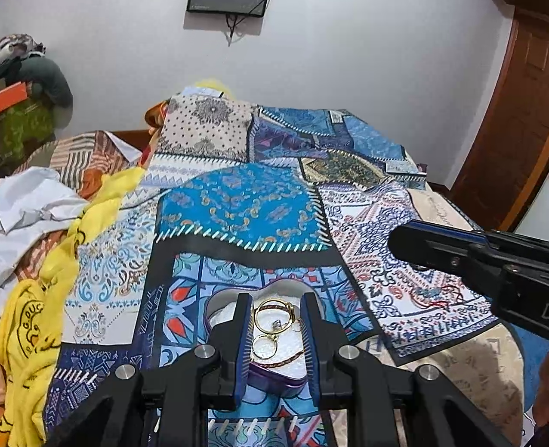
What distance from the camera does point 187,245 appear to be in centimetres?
27.3

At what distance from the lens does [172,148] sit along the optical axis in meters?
0.57

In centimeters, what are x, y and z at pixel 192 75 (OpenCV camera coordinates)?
(-45.3, -82.7, 125.8)

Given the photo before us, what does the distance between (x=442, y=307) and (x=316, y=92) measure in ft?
4.96

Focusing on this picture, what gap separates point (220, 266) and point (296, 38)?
1.45m

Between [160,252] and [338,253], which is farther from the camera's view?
[338,253]

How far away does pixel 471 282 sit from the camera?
0.09 m

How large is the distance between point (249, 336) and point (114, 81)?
163.5cm

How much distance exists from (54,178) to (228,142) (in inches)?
24.13

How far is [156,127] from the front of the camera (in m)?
0.73

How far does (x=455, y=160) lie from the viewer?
1940mm

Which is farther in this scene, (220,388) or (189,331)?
(189,331)

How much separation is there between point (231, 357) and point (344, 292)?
8.01 inches

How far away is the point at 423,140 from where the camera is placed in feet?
5.80

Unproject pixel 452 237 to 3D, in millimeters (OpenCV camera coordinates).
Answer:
(84, 6, 105)

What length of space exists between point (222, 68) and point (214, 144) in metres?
0.97

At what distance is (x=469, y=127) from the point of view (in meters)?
1.72

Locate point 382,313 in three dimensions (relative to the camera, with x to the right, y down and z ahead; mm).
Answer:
(97, 80, 214)

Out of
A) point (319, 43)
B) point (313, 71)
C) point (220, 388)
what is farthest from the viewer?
point (313, 71)

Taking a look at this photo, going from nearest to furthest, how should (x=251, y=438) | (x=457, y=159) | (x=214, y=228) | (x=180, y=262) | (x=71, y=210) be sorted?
(x=251, y=438), (x=180, y=262), (x=214, y=228), (x=71, y=210), (x=457, y=159)

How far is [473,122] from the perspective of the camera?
1.68 meters

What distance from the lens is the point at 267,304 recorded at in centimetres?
22.0
